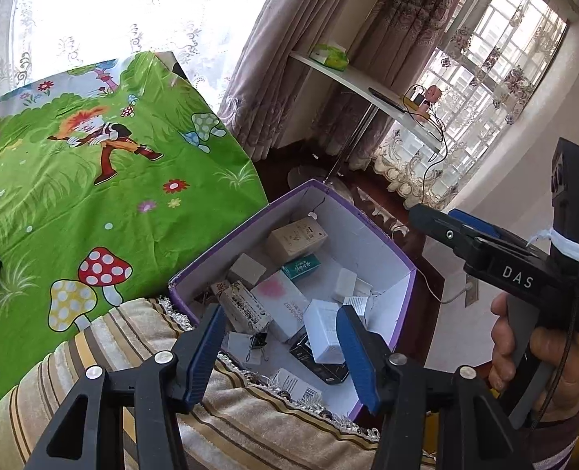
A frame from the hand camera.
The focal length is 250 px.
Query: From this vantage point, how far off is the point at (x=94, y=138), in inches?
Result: Around 12.2 in.
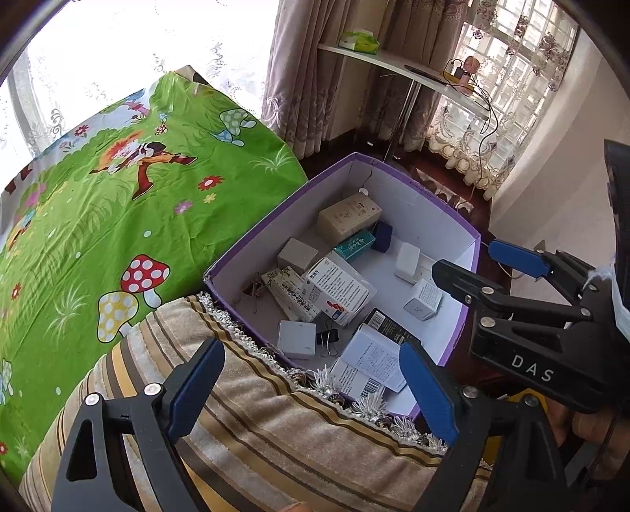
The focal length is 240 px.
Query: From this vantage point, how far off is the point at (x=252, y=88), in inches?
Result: Around 33.5 in.
